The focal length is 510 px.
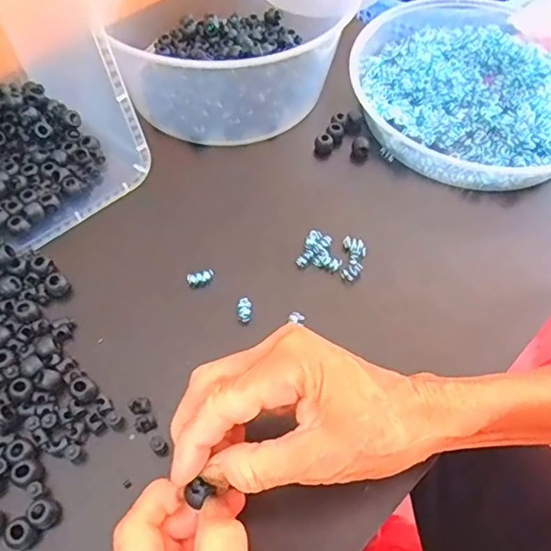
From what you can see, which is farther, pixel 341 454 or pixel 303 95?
pixel 303 95

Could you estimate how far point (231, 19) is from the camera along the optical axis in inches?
20.38

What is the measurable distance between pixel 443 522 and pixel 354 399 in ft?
1.11

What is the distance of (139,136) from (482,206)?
0.928 feet

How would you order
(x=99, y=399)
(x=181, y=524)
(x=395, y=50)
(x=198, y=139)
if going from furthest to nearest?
(x=395, y=50)
(x=198, y=139)
(x=99, y=399)
(x=181, y=524)

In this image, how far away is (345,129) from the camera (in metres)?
0.45

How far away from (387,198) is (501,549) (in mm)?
332

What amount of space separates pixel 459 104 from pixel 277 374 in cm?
35.1

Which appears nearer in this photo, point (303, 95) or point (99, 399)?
point (99, 399)

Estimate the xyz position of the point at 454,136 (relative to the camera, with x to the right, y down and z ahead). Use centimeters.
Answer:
(15.5, -12.0, 43.9)

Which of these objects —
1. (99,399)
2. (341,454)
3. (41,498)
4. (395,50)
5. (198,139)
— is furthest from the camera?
(395,50)

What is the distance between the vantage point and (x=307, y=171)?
0.45 meters

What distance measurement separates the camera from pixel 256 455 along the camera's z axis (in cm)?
23.2

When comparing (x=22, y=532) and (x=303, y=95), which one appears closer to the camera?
(x=22, y=532)

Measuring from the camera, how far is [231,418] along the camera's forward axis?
23.2 cm

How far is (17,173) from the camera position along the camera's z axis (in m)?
0.40

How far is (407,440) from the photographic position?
228 millimetres

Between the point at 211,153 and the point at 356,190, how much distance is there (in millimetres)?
130

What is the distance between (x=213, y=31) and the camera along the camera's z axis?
0.49 m

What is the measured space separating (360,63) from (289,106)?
7.8cm

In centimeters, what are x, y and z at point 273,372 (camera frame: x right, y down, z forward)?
(-0.1, 4.3, 22.8)

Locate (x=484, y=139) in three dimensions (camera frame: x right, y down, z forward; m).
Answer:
(0.179, -0.116, 0.436)

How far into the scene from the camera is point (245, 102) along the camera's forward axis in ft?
1.47
